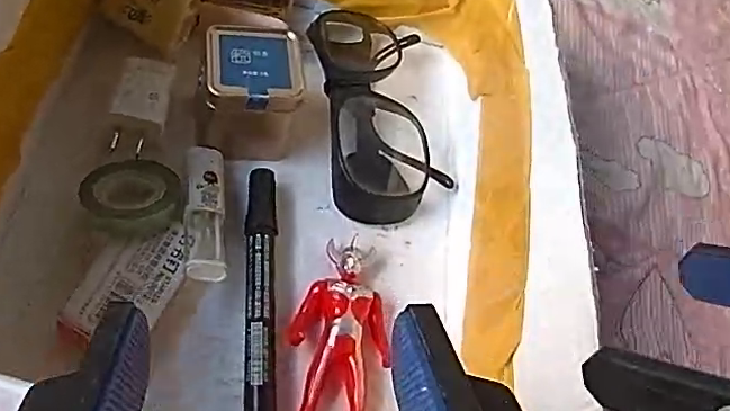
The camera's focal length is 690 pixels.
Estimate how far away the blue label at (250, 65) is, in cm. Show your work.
True size ≈ 3.6 cm
Edges: (218, 65), (291, 65)
Size in pixels = 291 - 218 = 73 px
Distance = focal length · true size / size in pixels = 690 · 3.6 / 73 = 34.0 cm
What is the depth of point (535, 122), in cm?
28.0
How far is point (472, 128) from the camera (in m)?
0.369
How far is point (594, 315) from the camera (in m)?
0.197
